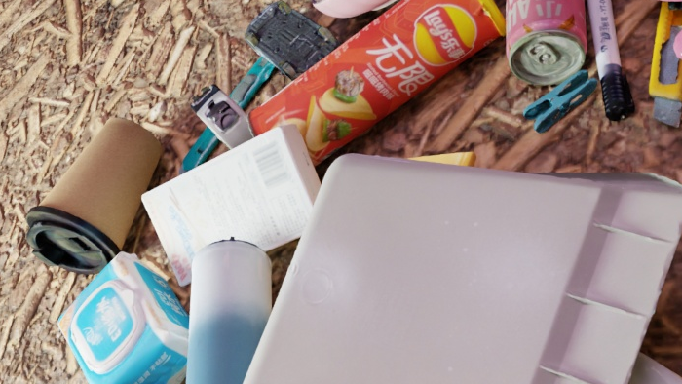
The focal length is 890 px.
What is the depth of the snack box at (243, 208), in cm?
72.4
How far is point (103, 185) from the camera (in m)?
0.79
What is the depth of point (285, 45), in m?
0.80
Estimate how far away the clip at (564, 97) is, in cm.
64.6
